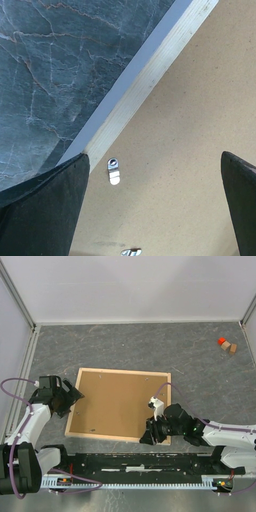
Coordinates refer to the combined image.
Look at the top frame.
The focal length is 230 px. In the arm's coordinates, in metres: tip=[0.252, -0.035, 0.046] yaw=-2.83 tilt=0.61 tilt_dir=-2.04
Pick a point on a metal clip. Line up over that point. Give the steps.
Metal clip: at (113, 170)
Where the gripper would land: (133, 134)
Gap right in the picture ≈ -0.018 m
Gap up in the picture ≈ -0.028 m
Picture right, in the arm's axes = (cos(yaw), sin(yaw)) = (cos(-2.83), sin(-2.83)) = (-0.952, -0.307)
Picture up, in the arm's axes = (-sin(yaw), cos(yaw)) = (0.307, -0.952)
Move = gap right * picture right + gap up * picture up = -0.018 * (-0.952, -0.307) + (-0.028) * (0.307, -0.952) = (0.009, 0.032) m
New position = tip + move = (0.252, -0.035) + (0.009, 0.032) = (0.261, -0.003) m
Length of the move = sqrt(0.009^2 + 0.032^2) = 0.033 m
Lined up to begin with (within 0.02 m)? 0.033 >= 0.02, so no
